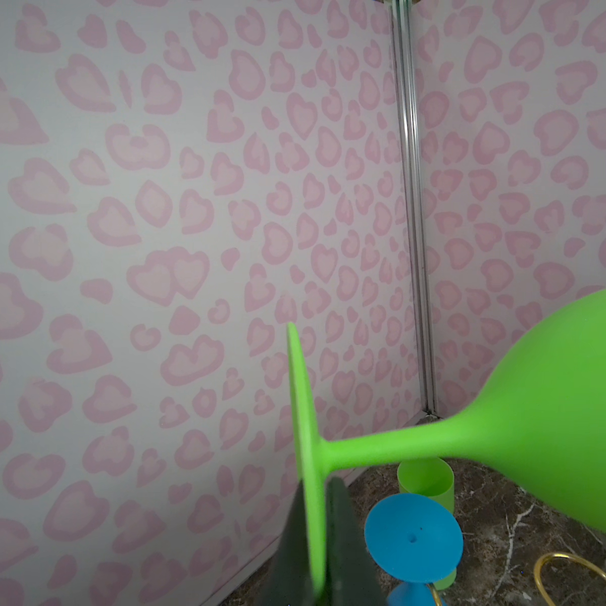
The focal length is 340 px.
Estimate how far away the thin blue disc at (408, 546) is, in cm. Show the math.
Physical span ~ 7.0 cm
Edges: (392, 575), (435, 501)
Apparent span = sqrt((435 - 392)**2 + (575 - 501)**2) = 86 px
Depth = focal length * physical span / apparent span = 340 * 7.0 / 86 = 27.7 cm
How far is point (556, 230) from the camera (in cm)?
67.1
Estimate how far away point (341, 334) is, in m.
0.748
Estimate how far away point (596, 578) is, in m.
0.501
